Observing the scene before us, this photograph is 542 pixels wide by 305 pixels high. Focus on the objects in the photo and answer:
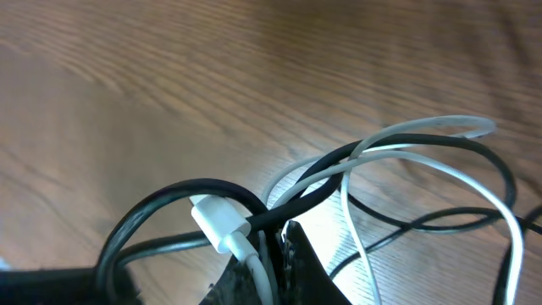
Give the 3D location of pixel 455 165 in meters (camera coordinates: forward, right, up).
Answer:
(0.215, 0.148, -0.011)

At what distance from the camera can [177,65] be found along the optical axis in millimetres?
319

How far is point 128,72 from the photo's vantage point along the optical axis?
0.355 m

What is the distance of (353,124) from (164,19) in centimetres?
24.7

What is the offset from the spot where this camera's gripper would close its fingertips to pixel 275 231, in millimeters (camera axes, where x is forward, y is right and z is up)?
(-8, 2, 9)

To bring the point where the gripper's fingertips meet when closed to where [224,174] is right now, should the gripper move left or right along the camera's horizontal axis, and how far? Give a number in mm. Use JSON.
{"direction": "left", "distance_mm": 49}

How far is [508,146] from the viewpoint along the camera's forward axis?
20.0cm

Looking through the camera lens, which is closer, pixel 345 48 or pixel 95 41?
pixel 345 48

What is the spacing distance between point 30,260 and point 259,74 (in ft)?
1.975

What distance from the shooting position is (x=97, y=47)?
1.226 ft

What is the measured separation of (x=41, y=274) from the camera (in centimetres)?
9.5

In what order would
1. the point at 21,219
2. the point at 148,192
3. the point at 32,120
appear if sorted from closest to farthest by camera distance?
the point at 148,192
the point at 32,120
the point at 21,219

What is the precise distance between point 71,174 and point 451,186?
514 mm

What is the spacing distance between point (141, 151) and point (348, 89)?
273mm

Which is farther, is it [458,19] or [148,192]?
[148,192]

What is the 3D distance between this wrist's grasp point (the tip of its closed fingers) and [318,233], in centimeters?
18.9

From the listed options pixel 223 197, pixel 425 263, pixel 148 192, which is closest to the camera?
pixel 223 197

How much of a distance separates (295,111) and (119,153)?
264 mm

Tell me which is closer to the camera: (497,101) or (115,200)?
(497,101)

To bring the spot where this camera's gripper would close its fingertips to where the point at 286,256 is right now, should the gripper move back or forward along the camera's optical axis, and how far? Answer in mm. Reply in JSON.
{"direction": "back", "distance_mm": 24}

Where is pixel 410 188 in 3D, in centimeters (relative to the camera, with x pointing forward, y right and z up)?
(23.1, 12.0, -3.2)

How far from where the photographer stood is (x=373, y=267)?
0.253 meters

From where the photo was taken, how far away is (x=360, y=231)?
254 millimetres

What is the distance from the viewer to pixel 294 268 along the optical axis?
6.5cm

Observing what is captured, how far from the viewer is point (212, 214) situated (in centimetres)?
8.4

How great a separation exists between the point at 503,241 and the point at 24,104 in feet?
2.218

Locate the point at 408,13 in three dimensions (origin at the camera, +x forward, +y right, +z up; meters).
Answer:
(0.215, 0.111, 0.109)
